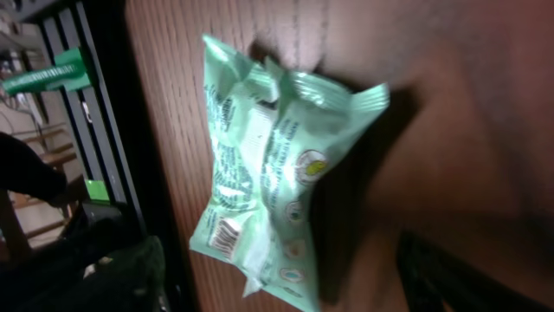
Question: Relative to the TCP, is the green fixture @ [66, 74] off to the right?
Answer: Nope.

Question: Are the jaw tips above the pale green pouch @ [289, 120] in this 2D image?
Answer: Nope.

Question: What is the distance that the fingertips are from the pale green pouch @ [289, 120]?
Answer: Roughly 4.7 centimeters.

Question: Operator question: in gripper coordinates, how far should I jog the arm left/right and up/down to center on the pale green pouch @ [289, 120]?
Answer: Right 0.5 centimeters; up 4.0 centimeters.

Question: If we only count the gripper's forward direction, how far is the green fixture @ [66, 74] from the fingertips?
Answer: Roughly 9.7 centimeters.

